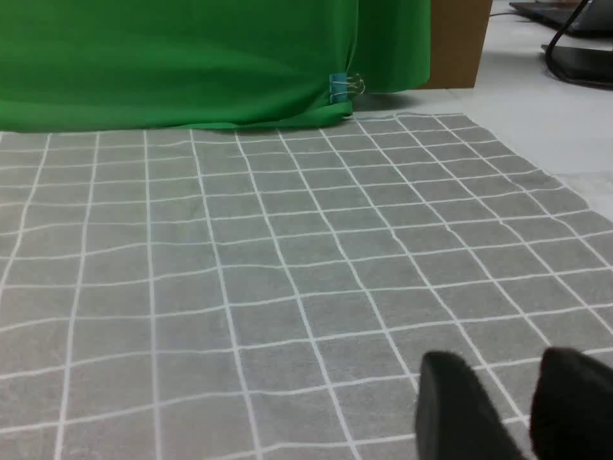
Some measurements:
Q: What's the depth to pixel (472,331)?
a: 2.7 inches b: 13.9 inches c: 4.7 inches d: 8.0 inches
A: b
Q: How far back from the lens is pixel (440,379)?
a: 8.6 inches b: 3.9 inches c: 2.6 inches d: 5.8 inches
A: b
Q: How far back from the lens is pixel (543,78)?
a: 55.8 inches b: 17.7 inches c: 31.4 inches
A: c
